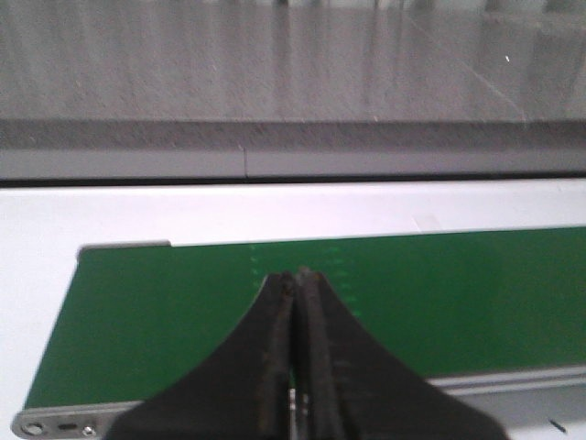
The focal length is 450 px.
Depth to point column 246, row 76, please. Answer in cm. 68.6
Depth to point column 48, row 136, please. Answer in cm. 56.0
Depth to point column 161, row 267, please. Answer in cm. 38.6
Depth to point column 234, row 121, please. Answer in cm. 56.5
